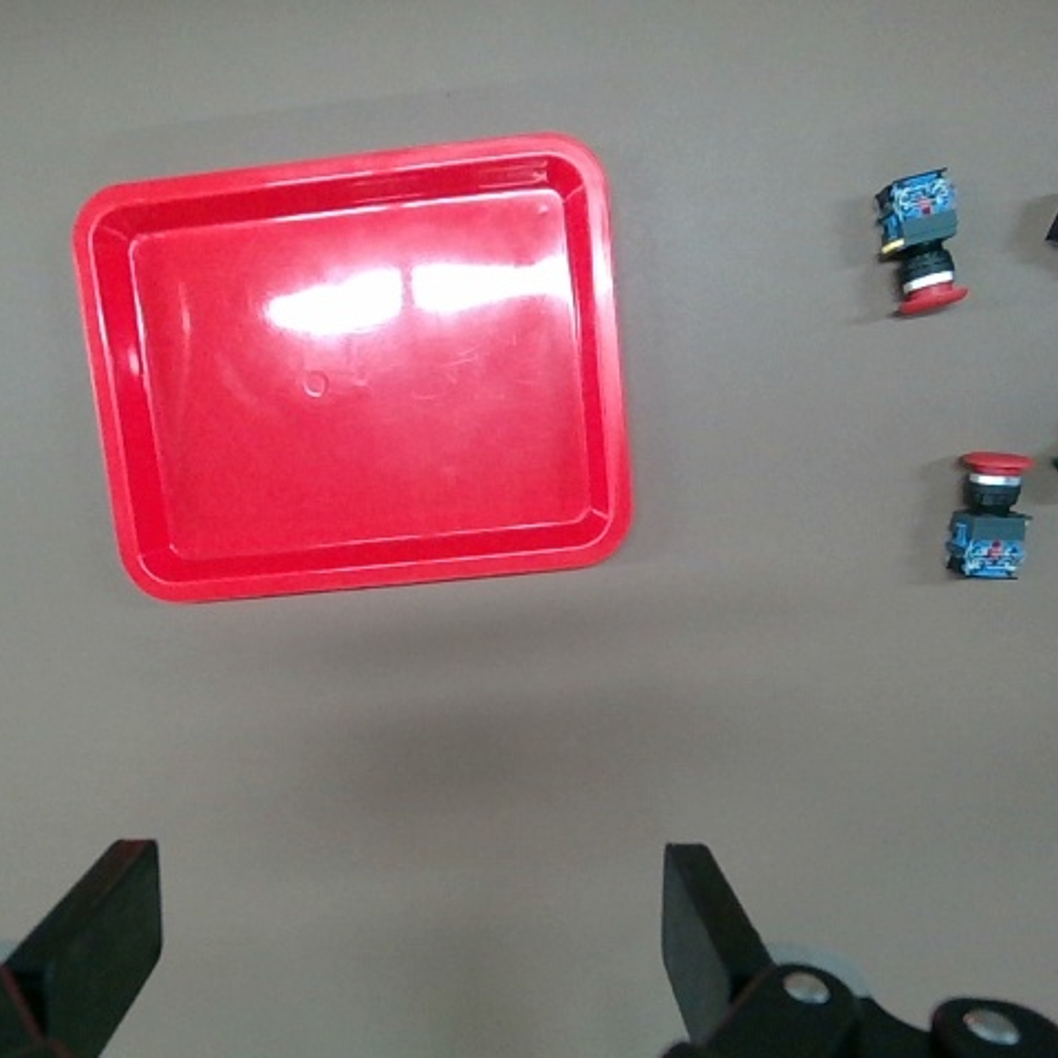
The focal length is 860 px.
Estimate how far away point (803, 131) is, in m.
0.528
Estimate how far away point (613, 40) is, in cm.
52.4
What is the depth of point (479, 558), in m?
0.551
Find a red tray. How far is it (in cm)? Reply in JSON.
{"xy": [355, 353], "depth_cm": 55.7}
